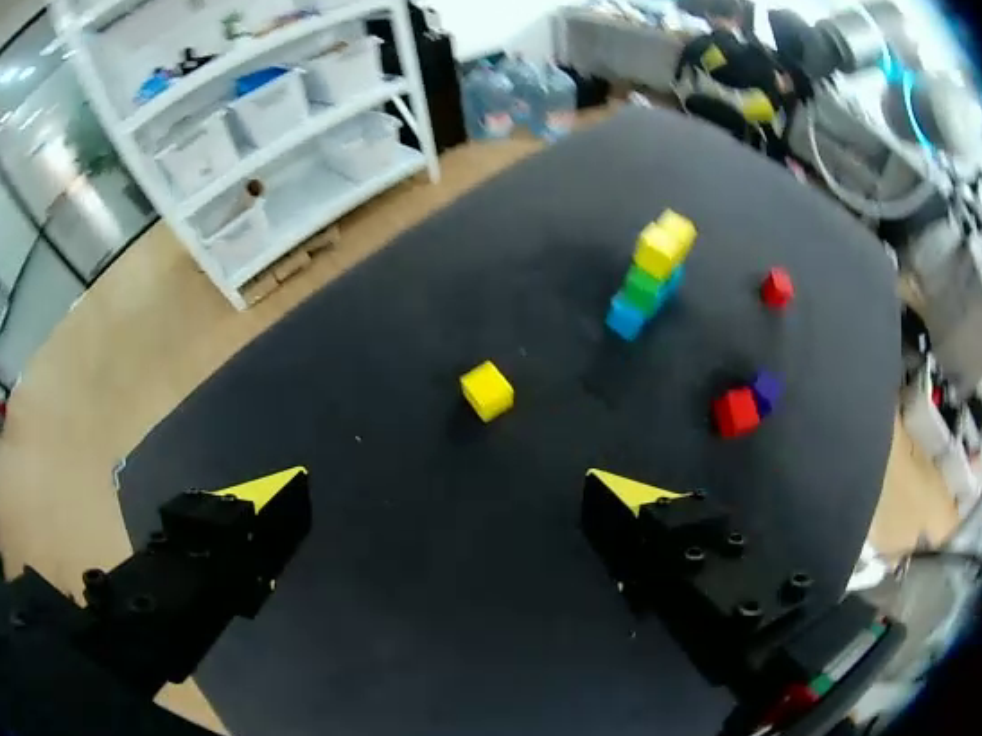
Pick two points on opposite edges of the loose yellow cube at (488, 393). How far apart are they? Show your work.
True span ~ 4.5 cm
Edges: (470, 370), (504, 412)
Apparent span = sqrt((504 - 470)**2 + (412 - 370)**2) = 54 px
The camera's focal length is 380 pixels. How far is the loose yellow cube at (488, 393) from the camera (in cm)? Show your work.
Distance from the camera = focal length * true span / apparent span = 380 * 4.5 / 54 = 31.7 cm
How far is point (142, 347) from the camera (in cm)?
151.5
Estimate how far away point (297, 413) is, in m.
0.35
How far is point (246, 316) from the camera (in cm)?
148.6
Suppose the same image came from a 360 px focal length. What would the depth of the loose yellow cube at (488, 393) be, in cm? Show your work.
Distance from the camera = focal length * true span / apparent span = 360 * 4.5 / 54 = 30.0 cm
